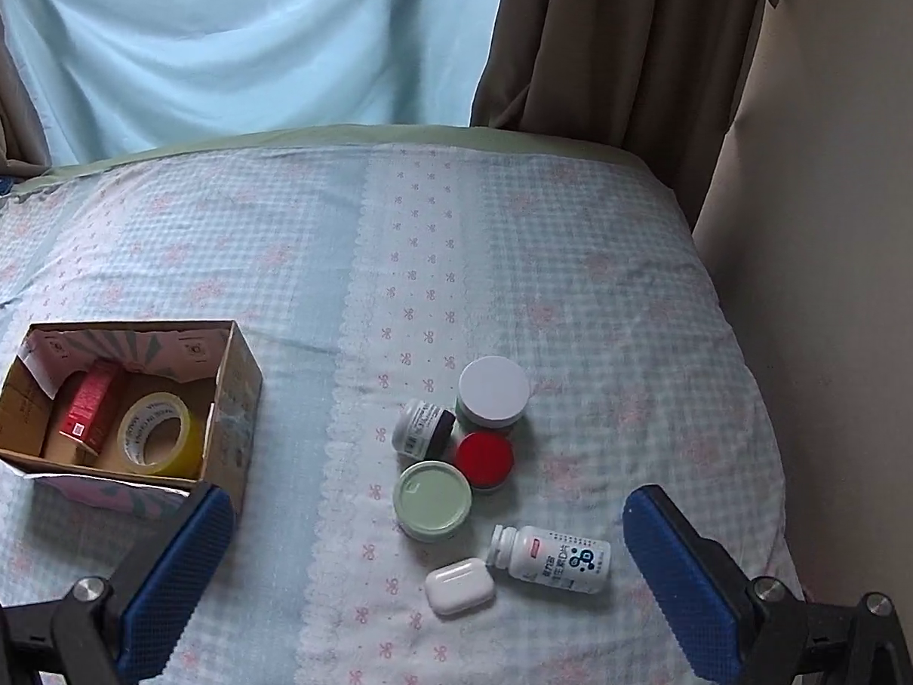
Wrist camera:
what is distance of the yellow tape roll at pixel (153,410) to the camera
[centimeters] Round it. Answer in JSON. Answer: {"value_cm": 45}
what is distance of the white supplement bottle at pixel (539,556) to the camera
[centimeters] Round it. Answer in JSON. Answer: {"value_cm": 36}
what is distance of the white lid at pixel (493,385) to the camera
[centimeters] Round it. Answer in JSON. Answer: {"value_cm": 44}
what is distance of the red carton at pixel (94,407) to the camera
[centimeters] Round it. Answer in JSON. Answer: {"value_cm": 43}
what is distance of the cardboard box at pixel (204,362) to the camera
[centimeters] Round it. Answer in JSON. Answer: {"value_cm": 47}
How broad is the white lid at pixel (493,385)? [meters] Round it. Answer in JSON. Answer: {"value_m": 0.07}
